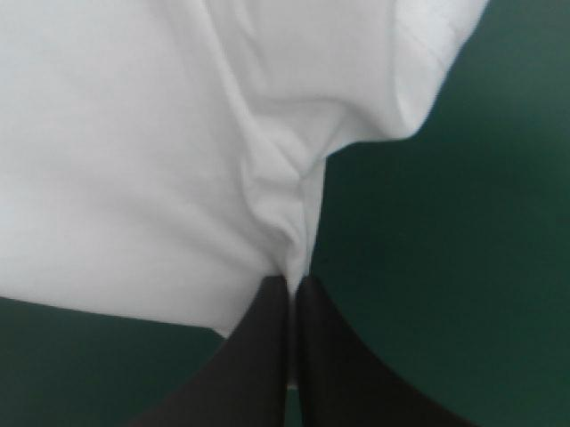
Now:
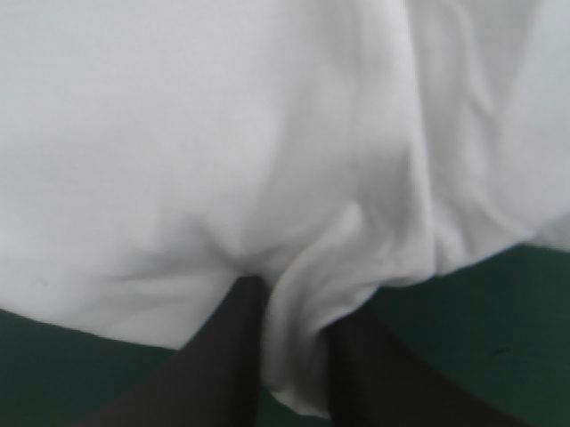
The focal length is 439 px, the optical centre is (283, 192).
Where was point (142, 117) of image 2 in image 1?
out of view
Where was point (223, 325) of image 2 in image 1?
on the gripper
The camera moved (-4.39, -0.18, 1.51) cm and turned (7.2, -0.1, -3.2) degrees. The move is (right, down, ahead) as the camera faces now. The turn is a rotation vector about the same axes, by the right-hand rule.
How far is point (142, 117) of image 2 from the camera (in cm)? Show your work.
Same point in image 1: out of view, so can't triangulate
Depth ≈ 10.9 cm
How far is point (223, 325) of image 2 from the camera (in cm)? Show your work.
Same point in image 1: it moves with the camera, so can't triangulate
Depth ≈ 9.2 cm
